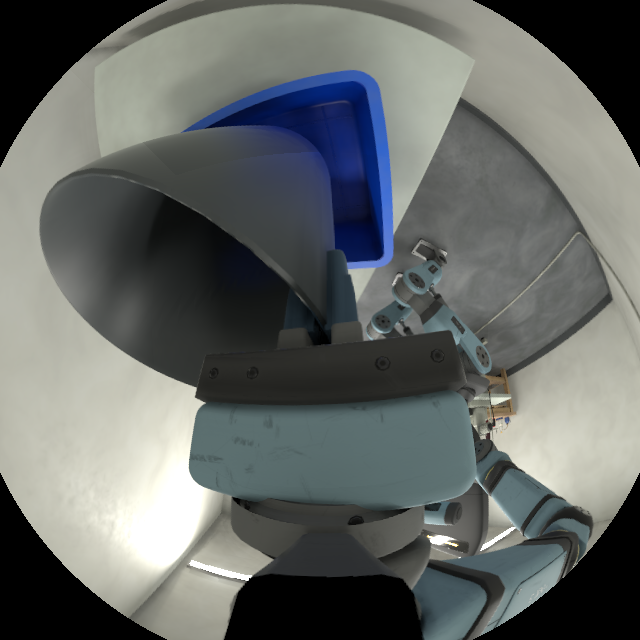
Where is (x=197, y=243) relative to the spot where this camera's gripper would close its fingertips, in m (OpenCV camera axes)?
(-0.200, -0.095, 0.159)

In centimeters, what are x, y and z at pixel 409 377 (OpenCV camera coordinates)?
(2.6, 1.7, 5.7)

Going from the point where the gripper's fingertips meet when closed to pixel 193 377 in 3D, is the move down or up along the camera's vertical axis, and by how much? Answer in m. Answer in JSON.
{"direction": "down", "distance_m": 0.100}

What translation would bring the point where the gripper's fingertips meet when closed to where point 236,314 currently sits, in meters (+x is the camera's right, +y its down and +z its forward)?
(-0.124, 0.019, 0.160)

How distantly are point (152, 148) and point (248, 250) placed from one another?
12.50 inches

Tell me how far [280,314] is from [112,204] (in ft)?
0.777

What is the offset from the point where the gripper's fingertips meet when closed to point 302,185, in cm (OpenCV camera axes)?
(-1.5, -5.3, -1.9)

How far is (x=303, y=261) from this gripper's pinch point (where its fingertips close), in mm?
53

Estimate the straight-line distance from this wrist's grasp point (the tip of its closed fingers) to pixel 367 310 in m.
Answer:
1.713

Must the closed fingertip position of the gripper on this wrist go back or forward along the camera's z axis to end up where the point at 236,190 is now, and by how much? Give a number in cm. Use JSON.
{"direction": "back", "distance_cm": 7.1}

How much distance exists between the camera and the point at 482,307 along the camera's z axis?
5.038 feet

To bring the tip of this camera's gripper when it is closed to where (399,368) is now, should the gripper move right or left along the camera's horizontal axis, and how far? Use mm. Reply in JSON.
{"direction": "right", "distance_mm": 19}

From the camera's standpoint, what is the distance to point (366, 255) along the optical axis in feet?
1.070

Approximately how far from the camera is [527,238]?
0.900 metres

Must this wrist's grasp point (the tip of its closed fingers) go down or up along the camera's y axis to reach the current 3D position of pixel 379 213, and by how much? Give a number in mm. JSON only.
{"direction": "up", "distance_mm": 124}

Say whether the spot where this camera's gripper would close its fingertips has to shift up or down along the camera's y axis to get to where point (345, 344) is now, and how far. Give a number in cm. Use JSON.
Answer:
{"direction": "down", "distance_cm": 3.5}

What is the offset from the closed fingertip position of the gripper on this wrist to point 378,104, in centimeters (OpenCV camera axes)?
(5.6, -19.7, 0.6)

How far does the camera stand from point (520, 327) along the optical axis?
5.429ft

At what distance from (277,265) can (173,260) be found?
0.281 meters

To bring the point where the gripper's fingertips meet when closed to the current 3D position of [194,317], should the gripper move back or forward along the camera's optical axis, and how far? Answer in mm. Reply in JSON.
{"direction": "forward", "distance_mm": 135}
